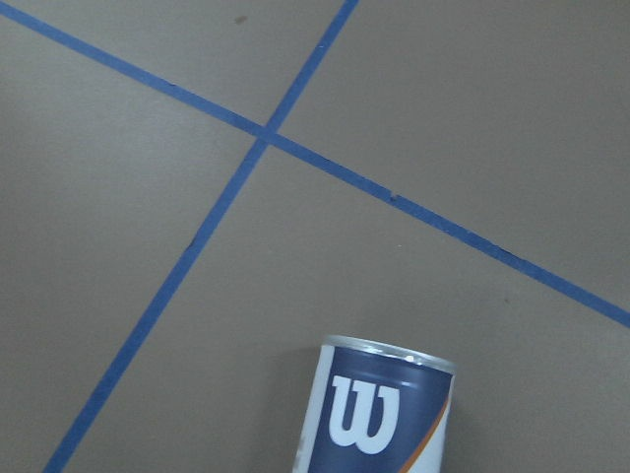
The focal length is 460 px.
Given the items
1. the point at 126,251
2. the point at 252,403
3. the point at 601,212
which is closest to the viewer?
the point at 252,403

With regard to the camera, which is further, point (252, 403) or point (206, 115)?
point (206, 115)

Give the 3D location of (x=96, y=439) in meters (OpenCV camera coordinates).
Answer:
(-0.132, 0.122, 0.275)

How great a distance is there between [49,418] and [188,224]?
0.478 feet

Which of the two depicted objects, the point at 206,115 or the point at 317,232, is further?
the point at 206,115

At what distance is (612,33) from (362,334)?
329mm

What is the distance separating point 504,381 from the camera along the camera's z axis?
29.7 cm

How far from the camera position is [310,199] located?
325 mm

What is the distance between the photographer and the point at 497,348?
0.992ft

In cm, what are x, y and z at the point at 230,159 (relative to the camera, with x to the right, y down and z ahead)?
(-6.1, -5.7, 33.0)

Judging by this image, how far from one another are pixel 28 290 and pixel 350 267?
0.21 m

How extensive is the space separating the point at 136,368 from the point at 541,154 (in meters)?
0.32

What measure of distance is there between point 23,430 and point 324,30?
1.145ft

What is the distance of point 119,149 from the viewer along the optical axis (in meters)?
0.33

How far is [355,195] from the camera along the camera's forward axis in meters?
0.33

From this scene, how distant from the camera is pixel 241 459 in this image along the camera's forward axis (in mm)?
276

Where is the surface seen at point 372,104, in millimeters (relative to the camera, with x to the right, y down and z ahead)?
(44, -102, 348)

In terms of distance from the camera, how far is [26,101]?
33.5 centimetres

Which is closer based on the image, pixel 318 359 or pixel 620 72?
pixel 318 359

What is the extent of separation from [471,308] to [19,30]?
1.302ft

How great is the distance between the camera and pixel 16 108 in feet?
1.09

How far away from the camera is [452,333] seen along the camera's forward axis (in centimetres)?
30.3

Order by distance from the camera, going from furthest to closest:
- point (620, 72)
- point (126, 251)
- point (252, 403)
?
point (620, 72) → point (126, 251) → point (252, 403)
